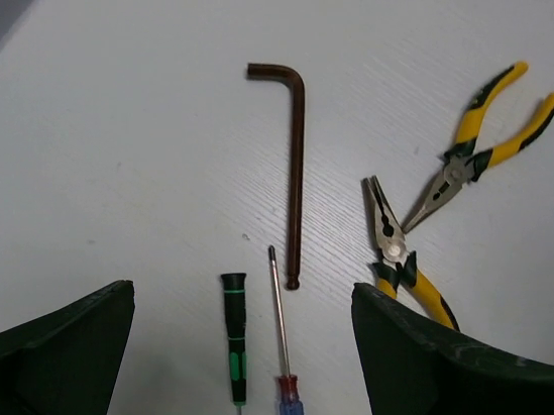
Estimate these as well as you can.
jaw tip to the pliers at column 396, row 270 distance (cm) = 18
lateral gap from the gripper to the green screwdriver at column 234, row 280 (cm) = left by 1
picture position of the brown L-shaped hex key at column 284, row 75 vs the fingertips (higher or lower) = higher
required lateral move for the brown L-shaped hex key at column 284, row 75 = right
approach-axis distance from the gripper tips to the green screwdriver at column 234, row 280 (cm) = 8
